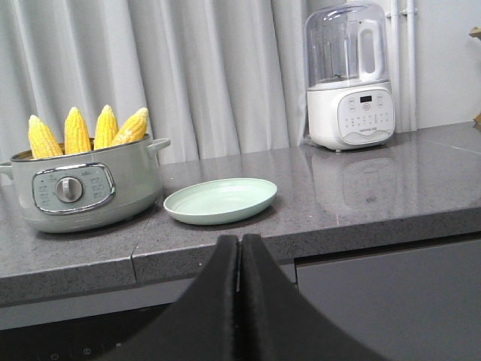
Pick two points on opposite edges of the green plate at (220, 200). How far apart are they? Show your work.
Actual size: about 18.8 cm
Edges: (164, 208), (276, 194)
Size in the image = sqrt((276 - 164)^2 + (208 - 194)^2) = 113 px
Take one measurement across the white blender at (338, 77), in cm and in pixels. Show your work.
Actual size: about 22.9 cm
Edges: (305, 81), (387, 72)
Size in the image = sqrt((387 - 305)^2 + (81 - 72)^2) = 82 px
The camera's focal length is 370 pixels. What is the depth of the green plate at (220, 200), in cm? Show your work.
Distance = focal length * actual size / size in the image = 370 * 18.8 / 113 = 61.6 cm
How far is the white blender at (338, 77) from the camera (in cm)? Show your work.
Distance = focal length * actual size / size in the image = 370 * 22.9 / 82 = 103.3 cm
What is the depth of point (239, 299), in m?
0.103
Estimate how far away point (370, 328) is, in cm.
58.2
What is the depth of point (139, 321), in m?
0.556
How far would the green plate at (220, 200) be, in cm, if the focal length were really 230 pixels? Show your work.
Distance = focal length * actual size / size in the image = 230 * 18.8 / 113 = 38.3 cm
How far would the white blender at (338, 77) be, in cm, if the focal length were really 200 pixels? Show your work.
Distance = focal length * actual size / size in the image = 200 * 22.9 / 82 = 55.9 cm
